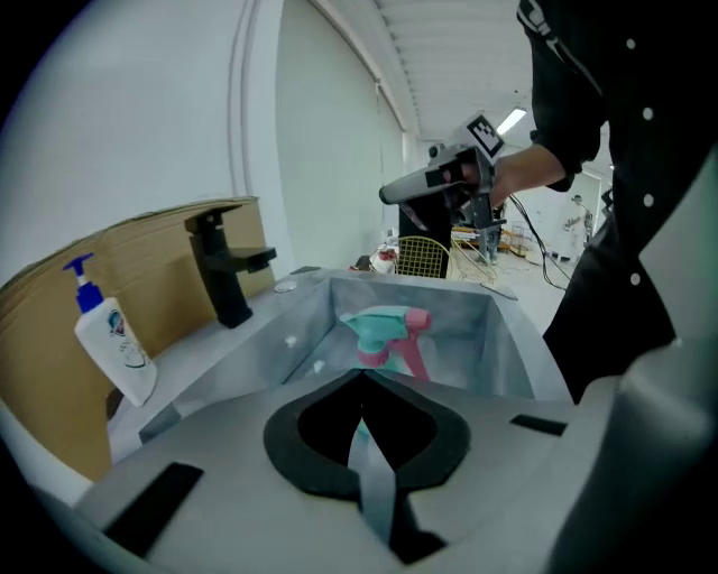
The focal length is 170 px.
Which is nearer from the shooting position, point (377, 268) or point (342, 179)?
point (342, 179)

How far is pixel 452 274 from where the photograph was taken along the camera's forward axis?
2487 millimetres

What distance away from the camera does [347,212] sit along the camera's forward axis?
1168mm

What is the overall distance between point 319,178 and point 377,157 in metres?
1.238

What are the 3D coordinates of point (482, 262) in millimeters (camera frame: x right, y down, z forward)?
(2407, -440, 2854)

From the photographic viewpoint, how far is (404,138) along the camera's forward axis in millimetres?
2851

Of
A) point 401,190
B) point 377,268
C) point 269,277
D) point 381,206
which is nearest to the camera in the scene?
point 401,190

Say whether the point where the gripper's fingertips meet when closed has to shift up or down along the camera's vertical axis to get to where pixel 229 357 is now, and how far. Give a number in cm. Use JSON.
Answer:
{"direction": "down", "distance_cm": 4.0}

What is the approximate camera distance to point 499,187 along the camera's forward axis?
17.2 cm

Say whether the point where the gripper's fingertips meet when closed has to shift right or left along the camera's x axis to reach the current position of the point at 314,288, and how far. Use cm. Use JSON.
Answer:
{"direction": "left", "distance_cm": 10.1}

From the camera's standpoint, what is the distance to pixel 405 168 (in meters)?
2.999

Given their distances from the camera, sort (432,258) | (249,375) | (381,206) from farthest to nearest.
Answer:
(381,206) → (432,258) → (249,375)

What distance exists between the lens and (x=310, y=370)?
0.306m

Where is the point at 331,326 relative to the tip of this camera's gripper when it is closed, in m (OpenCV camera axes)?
(-0.079, 0.053, 0.314)

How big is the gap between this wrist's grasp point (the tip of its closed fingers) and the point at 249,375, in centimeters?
21.0

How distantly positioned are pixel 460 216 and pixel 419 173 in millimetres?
94

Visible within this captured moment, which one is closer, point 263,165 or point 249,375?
point 249,375

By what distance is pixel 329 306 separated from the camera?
0.404m

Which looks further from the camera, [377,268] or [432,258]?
[377,268]

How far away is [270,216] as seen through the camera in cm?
37.4

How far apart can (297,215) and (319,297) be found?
545 mm

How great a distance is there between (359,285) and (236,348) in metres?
0.262

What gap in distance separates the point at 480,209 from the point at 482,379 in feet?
0.941

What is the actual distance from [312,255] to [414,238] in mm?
793

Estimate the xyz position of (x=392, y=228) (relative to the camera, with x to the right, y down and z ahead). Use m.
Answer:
(0.505, -0.884, 2.499)

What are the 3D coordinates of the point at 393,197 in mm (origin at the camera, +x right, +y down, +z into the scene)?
(40, -102, 182)

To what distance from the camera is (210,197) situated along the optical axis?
24.7cm
